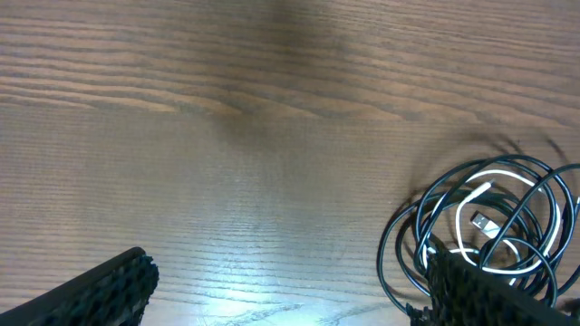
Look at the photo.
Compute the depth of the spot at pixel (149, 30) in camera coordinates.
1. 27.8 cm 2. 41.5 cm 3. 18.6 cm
1
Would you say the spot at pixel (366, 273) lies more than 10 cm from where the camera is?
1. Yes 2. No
1
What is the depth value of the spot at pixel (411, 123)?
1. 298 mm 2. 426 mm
1
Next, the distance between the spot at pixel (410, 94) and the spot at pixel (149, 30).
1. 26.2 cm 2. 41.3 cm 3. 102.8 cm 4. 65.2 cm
1
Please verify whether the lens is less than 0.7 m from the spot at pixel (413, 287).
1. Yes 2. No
1
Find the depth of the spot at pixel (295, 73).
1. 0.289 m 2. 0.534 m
1
